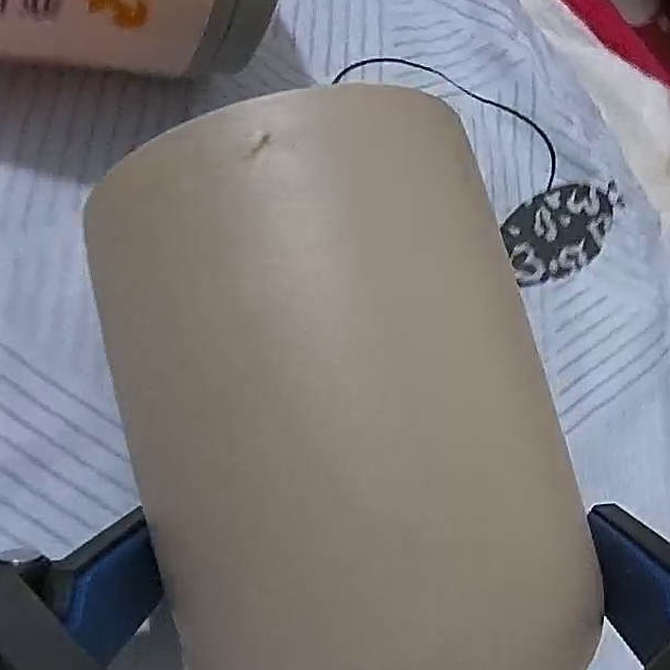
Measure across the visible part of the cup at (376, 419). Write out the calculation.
Actual size ≈ 6.3 cm
Edge pixels: (138, 483), (544, 375)
Size in the image = √((544 − 138)² + (483 − 375)²) = 420 px
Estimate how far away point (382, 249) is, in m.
0.108
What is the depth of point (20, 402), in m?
0.163
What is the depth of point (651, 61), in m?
0.312
